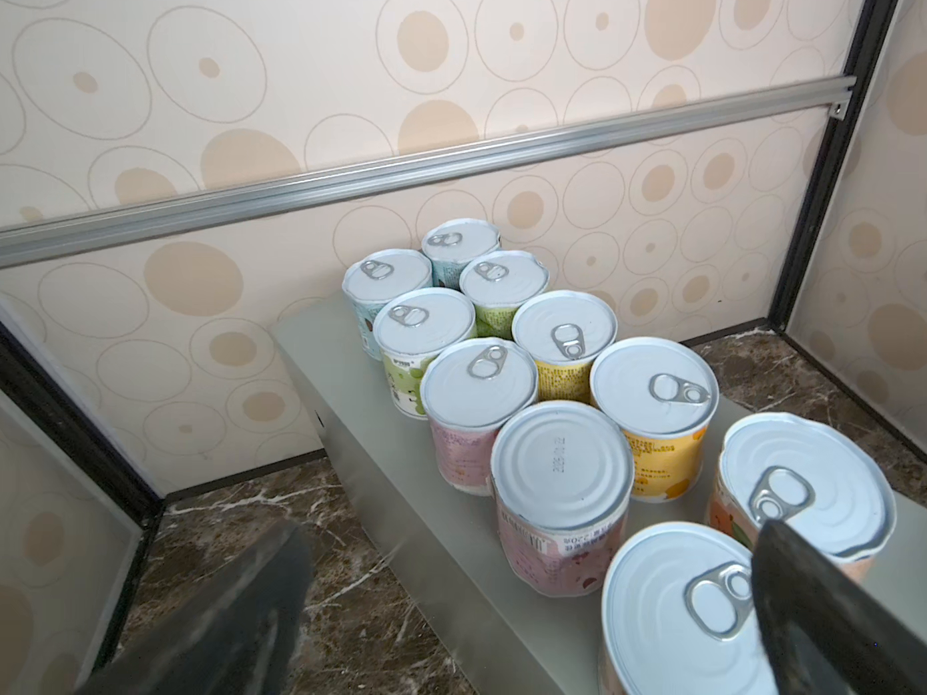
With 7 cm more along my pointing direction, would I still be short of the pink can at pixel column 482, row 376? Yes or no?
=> yes
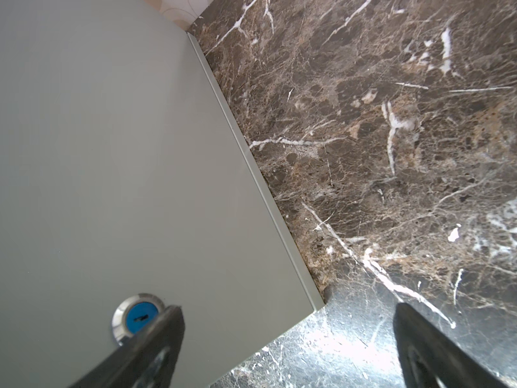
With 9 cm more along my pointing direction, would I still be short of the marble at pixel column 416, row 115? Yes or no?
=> yes
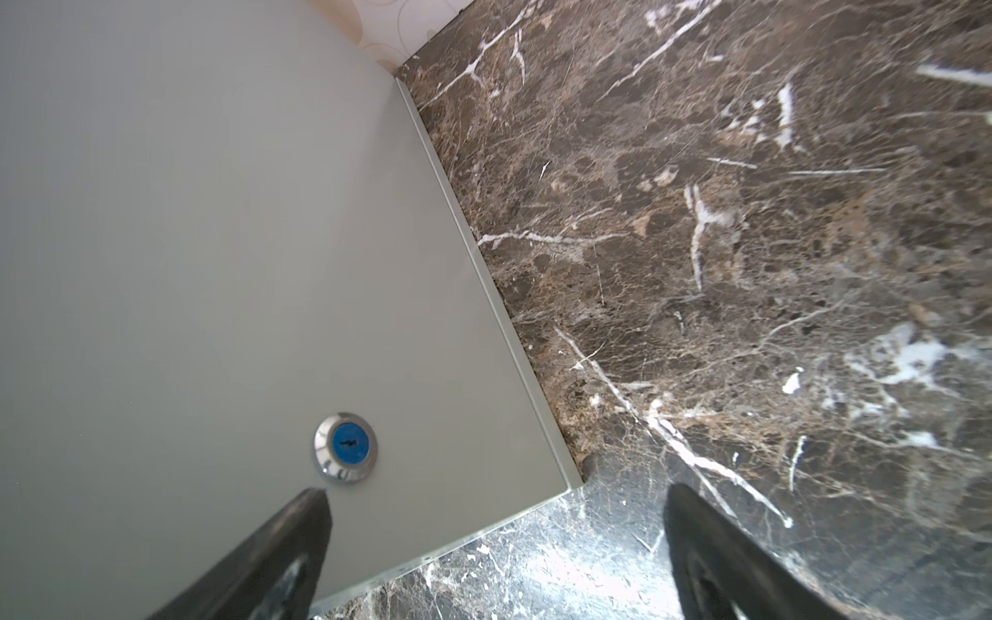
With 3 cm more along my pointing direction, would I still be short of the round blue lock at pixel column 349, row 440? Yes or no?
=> yes
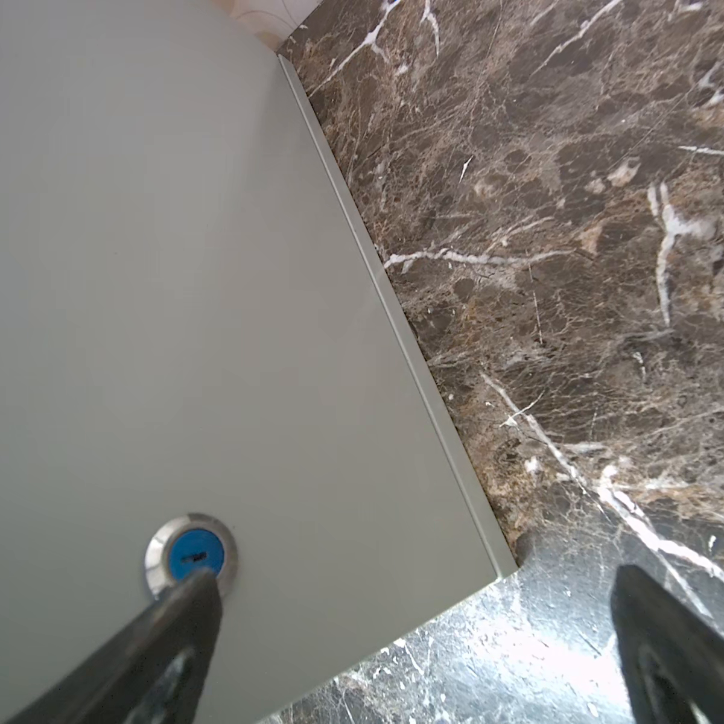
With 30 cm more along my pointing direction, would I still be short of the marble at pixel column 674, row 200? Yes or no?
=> no
